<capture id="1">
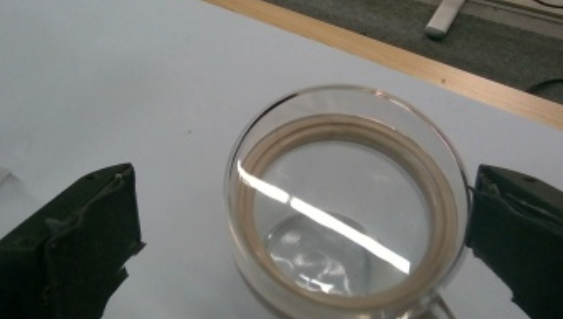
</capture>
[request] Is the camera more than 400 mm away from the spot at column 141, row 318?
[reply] No
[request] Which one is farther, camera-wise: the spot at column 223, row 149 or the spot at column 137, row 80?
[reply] The spot at column 137, row 80
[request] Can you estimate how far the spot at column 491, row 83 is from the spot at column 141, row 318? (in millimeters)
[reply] Approximately 307 mm
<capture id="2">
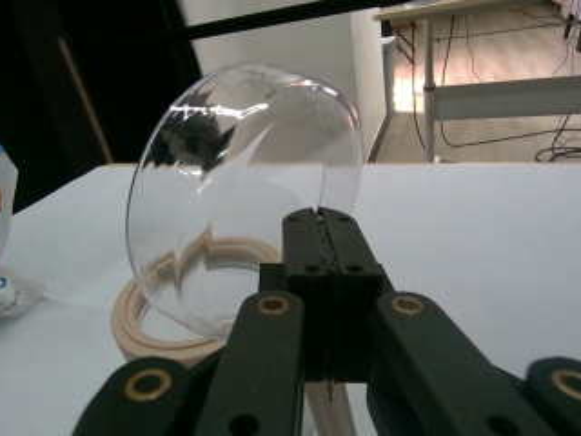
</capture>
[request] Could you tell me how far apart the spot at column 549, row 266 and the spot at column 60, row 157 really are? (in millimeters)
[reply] Approximately 1574 mm
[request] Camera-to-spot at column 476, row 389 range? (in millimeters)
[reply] Approximately 51 mm
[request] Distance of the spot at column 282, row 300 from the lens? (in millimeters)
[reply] Approximately 73 mm
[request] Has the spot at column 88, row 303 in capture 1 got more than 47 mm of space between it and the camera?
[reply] Yes
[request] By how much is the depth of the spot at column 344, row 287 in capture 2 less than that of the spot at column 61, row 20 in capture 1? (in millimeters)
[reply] 250 mm
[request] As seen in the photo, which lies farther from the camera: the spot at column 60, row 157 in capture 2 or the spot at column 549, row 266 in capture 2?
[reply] The spot at column 60, row 157 in capture 2
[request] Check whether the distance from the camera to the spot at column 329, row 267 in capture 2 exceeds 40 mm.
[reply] Yes
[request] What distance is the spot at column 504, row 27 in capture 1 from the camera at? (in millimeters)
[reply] Approximately 1329 mm
